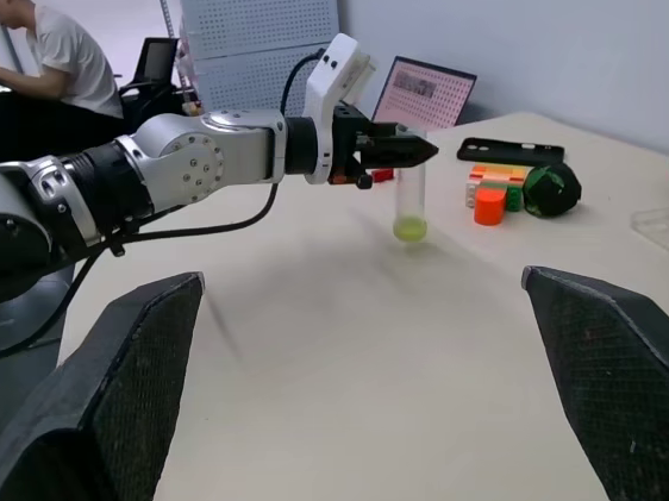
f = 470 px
**Tell me: the spot at pixel 604,330 or the spot at pixel 73,251, which is nearer the camera? Answer in a sentence.**
That's the spot at pixel 604,330.

**How much more distant than the spot at pixel 542,282 is the pegboard panel at pixel 256,11? Round it. Tell me briefly.**
About 1.19 m.

**Is the spot at pixel 145,133 out past 0.2 m from the camera?**
yes

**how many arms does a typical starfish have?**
Five

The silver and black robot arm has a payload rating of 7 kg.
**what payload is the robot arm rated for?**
7 kg

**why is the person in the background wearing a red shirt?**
The shirt isn't red, it's white.

**Which is closer to where the photo was taken from, the spot at pixel 119,317 or the spot at pixel 454,207? Answer in a sentence.**
The nearer one is the spot at pixel 119,317.

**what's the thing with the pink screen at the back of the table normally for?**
It looks like a laptop, which is used for computing tasks like browsing or writing.

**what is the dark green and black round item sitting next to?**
It's next to the small pile of colored blocks on the table.

